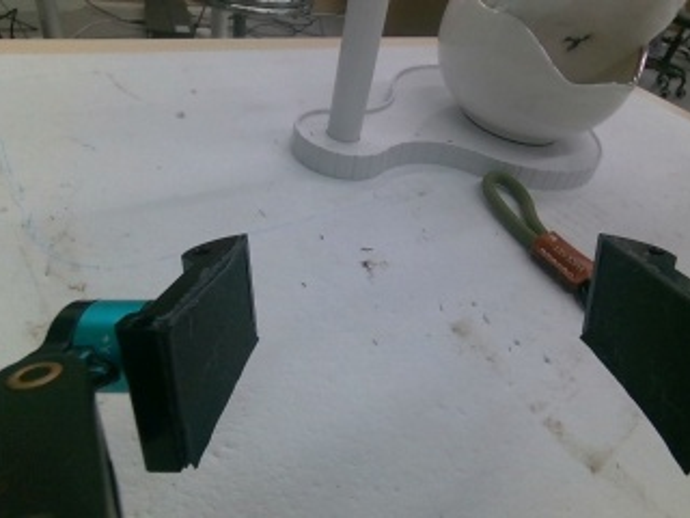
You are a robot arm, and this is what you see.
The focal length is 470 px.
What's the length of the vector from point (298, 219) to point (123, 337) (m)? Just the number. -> 0.168
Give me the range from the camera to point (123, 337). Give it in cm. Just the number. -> 7.0
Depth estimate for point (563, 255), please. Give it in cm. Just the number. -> 23.2
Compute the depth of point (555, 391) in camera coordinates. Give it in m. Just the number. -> 0.182
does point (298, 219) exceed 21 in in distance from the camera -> No
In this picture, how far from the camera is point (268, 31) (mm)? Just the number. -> 2341
